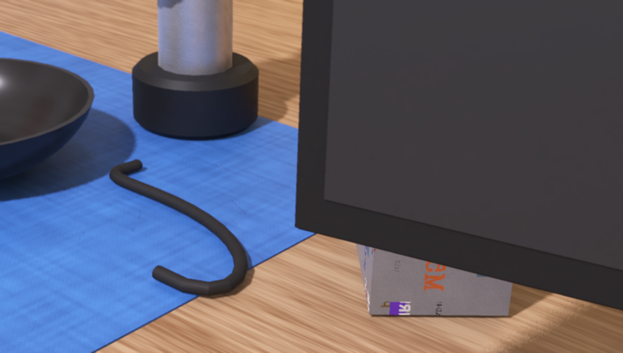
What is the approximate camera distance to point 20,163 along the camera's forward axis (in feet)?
1.67

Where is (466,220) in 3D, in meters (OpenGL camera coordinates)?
(0.041, -0.011, -0.277)

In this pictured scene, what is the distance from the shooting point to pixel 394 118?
0.28 m

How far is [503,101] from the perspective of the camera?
0.26 m

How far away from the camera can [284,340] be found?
41.5 centimetres

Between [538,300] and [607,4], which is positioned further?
[538,300]

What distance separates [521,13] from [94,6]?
0.66 m

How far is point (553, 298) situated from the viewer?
0.45 meters

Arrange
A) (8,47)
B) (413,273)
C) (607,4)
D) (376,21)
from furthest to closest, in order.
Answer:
(8,47) → (413,273) → (376,21) → (607,4)

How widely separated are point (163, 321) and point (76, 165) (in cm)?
16.4

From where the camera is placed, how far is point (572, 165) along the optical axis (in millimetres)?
259

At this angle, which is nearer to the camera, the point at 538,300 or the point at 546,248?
the point at 546,248

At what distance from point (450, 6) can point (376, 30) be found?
0.02 metres

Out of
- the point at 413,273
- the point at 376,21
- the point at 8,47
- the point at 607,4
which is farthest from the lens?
the point at 8,47

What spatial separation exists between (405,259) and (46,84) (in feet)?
0.89

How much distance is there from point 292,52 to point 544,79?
0.52m

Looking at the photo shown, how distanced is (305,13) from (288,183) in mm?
277

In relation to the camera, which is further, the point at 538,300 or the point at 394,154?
the point at 538,300

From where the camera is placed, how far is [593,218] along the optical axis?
0.858ft

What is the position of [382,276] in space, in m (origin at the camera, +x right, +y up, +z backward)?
(0.029, -0.040, -0.424)

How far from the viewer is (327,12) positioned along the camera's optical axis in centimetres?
27.4

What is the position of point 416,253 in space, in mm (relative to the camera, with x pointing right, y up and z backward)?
(29, -21, -288)

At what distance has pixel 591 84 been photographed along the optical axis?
0.25 m
